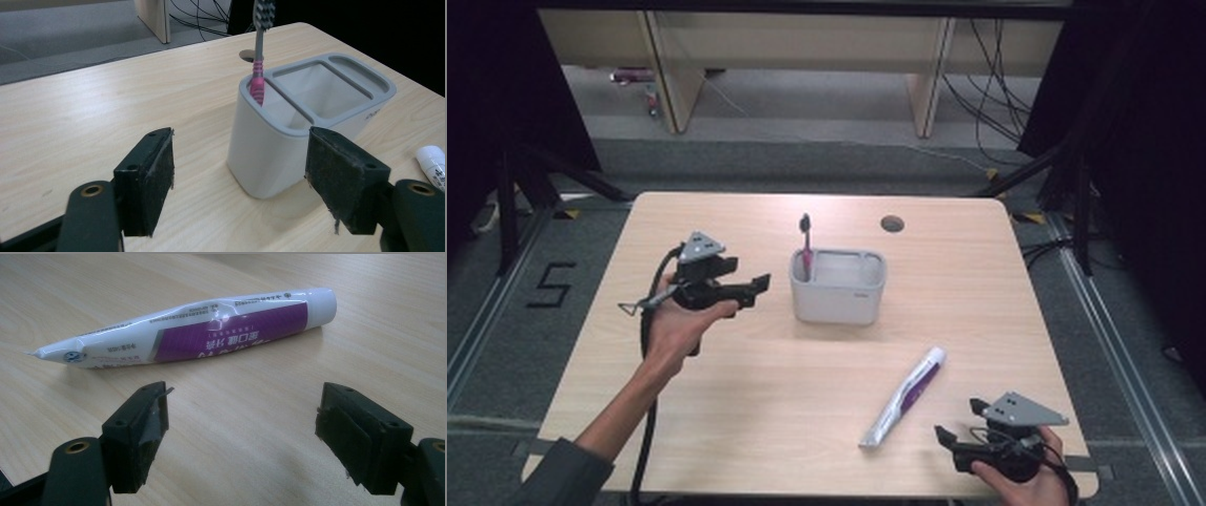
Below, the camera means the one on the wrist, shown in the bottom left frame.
Edge to edge, the tube located at (x=194, y=327) spans 35 millimetres.
The maximum extent of the tube located at (x=194, y=327) is roughly 189 millimetres.
